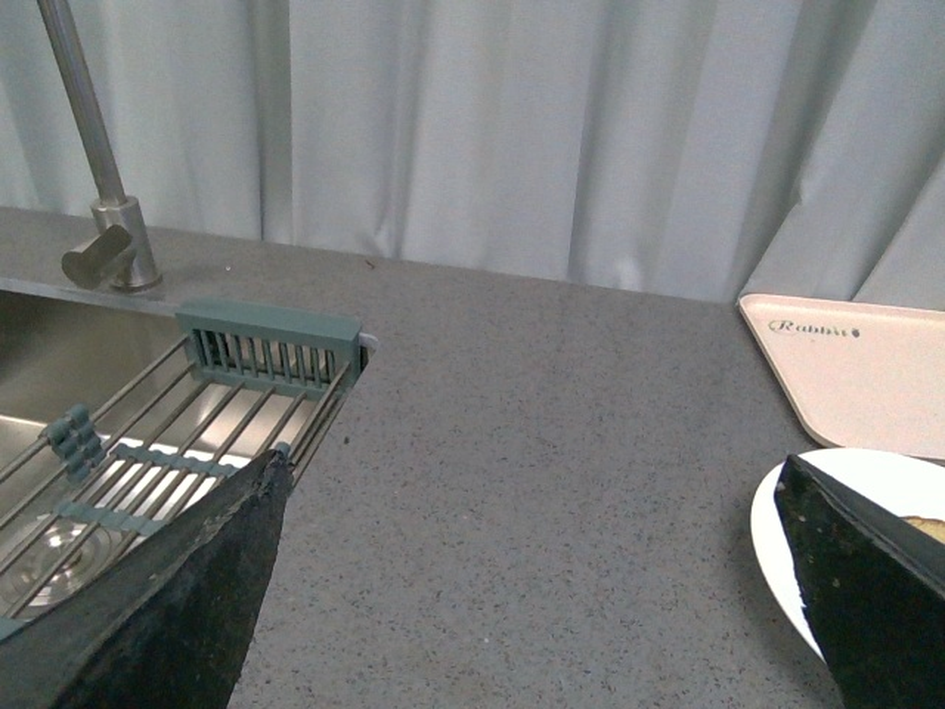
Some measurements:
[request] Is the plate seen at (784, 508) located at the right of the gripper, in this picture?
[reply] Yes
